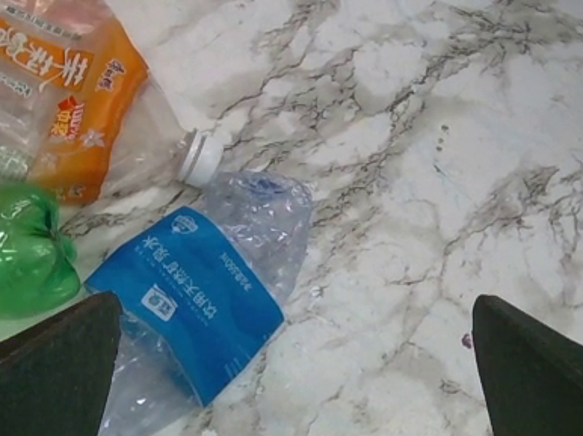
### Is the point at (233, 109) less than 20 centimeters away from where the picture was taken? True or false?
False

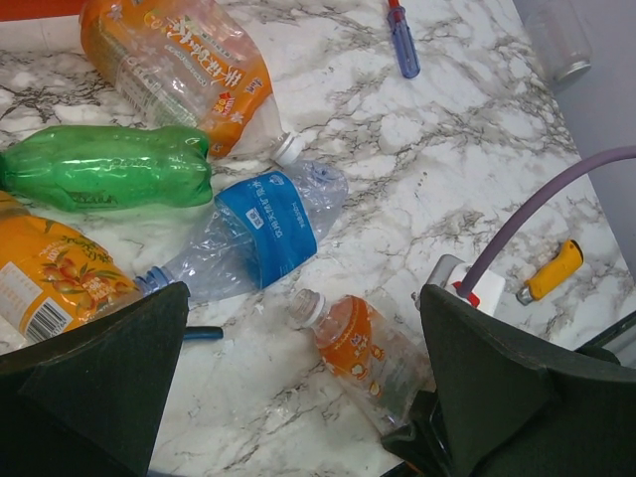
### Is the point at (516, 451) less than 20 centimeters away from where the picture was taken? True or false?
True

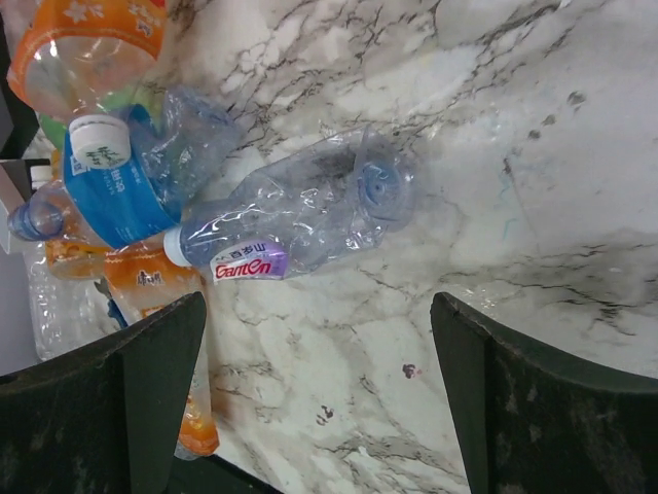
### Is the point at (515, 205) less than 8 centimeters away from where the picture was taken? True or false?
False

